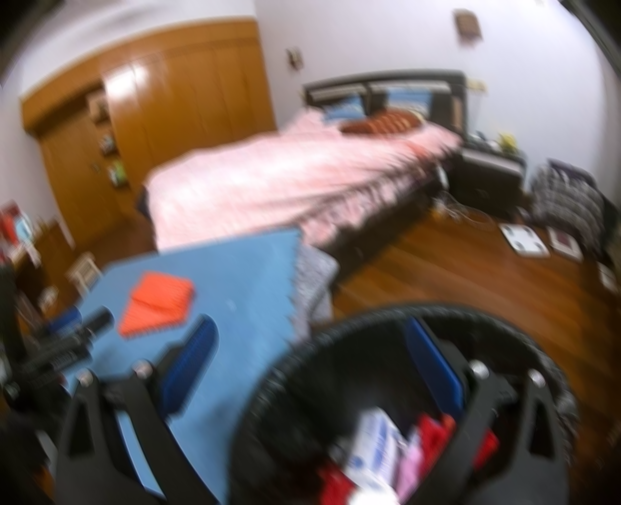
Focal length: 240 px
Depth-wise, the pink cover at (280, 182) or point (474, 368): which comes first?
Point (474, 368).

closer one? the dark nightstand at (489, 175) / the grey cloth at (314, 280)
The grey cloth.

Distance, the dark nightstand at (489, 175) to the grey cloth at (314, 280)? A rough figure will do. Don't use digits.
One hundred forty-five centimetres.

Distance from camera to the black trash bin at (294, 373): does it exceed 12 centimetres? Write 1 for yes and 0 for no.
1

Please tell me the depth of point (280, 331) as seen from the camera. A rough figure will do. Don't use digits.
Thirty centimetres.

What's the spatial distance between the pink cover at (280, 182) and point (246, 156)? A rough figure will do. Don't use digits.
Sixty-seven centimetres.

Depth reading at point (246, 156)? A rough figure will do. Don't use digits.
One hundred twenty-eight centimetres.

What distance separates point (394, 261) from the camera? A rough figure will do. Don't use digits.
One hundred thirteen centimetres.

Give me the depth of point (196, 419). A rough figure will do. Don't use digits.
Nineteen centimetres.

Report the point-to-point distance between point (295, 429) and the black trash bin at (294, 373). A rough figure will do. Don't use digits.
Six centimetres.

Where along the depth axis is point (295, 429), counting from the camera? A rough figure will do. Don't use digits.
Nineteen centimetres.

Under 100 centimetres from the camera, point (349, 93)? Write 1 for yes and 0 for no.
0

